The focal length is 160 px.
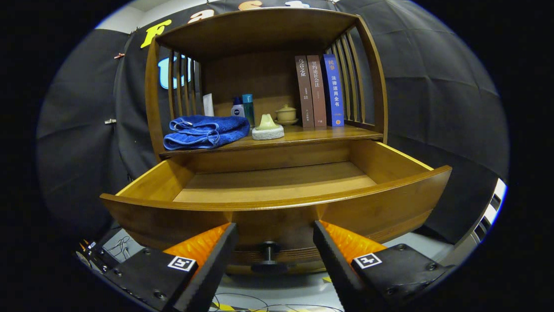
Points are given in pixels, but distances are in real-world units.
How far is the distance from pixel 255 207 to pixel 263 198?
0.207 meters

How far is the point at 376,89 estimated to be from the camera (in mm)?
295

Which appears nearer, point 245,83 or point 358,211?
point 358,211

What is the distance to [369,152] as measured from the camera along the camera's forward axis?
1.135ft

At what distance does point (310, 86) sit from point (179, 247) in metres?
0.510

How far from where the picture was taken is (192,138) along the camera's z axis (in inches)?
12.27

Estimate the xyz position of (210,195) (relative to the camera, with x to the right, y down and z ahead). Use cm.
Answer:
(-15.4, 10.5, 34.5)

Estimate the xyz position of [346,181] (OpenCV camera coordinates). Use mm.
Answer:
(164, 69, 354)

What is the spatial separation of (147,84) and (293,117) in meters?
0.468

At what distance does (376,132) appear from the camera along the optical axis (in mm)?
332

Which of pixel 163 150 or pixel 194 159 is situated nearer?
pixel 163 150

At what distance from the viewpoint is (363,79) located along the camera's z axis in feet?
2.542

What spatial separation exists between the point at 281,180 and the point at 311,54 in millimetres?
593

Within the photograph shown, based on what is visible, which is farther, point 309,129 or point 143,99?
point 143,99

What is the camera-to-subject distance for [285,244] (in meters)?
0.137

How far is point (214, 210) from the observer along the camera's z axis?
0.123m

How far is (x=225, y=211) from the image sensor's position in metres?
0.124
